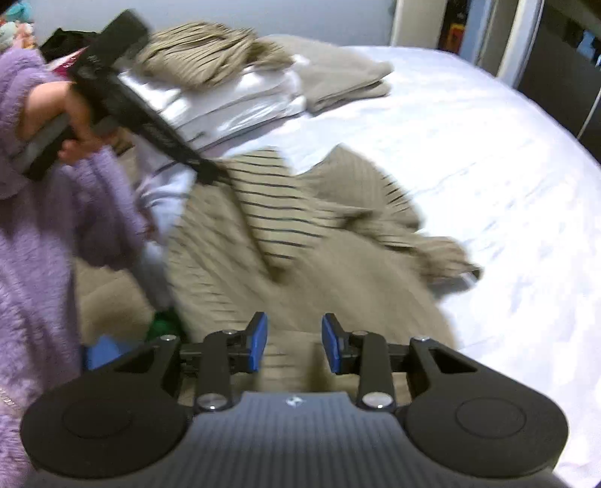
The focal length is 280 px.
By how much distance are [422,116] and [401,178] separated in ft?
0.884

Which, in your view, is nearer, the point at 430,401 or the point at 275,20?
the point at 430,401

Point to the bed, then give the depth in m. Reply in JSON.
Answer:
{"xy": [470, 158], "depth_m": 0.488}

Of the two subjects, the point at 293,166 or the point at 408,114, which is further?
the point at 408,114

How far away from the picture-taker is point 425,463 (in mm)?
35

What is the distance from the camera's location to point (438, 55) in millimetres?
1004

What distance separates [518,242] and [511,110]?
76.4 cm

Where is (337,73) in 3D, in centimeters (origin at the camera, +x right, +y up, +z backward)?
(8.6, 39.4, -52.6)

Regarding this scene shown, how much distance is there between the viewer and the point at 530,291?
0.322 metres

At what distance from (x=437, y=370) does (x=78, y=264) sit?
1.092 m

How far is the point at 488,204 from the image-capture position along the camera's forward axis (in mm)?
415

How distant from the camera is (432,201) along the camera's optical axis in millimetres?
405

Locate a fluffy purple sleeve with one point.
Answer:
[111,210]

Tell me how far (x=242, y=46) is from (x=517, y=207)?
0.566 m

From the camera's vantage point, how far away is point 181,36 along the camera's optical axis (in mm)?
351

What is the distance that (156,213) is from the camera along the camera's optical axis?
39.1cm

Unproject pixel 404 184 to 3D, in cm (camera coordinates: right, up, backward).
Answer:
(16.9, 10.9, -41.9)

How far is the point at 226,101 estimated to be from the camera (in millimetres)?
385

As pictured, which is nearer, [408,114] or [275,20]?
[408,114]
